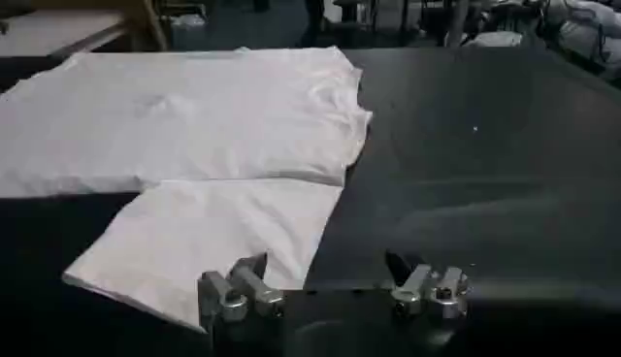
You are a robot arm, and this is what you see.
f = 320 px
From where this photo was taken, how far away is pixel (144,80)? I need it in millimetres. 582
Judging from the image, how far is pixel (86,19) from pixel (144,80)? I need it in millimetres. 754
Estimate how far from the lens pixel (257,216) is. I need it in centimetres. 28.9
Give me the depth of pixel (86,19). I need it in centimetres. 106.2
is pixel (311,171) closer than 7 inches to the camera nope
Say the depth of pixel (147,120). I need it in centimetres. 45.1
